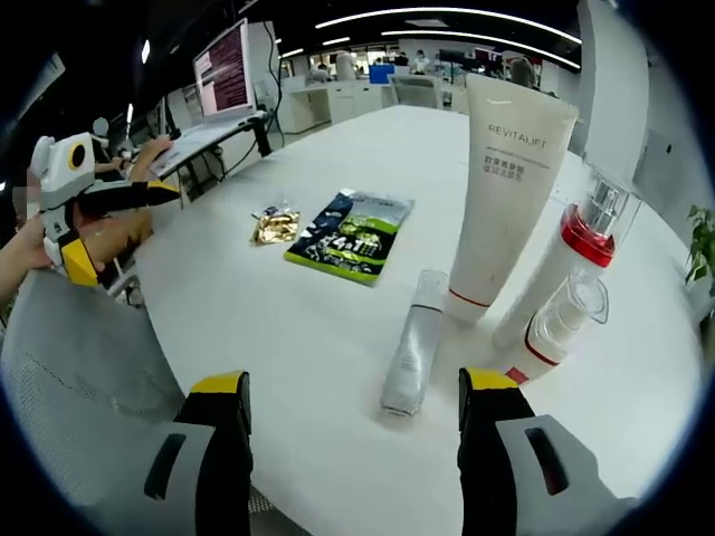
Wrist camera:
From where the picture was taken, the crinkled gold foil packet near 272,226 is about 12.6 inches away.
The camera depth at the surface at 453,412 is 5.7 inches.
Looking through the camera, the bench near 279,324 is about 8.5 inches away.
The real-world distance between the crinkled gold foil packet near 272,226 and the flat glossy dark sachet near 349,231 is approximately 4.6 inches.
Along the camera's viewing axis, the surface at 383,451 is 5.2 inches out.
In camera coordinates, the tall white tube near 505,201 has a depth of 4.2 inches.
The photo places the surface at 416,462 at a depth of 4.8 inches.
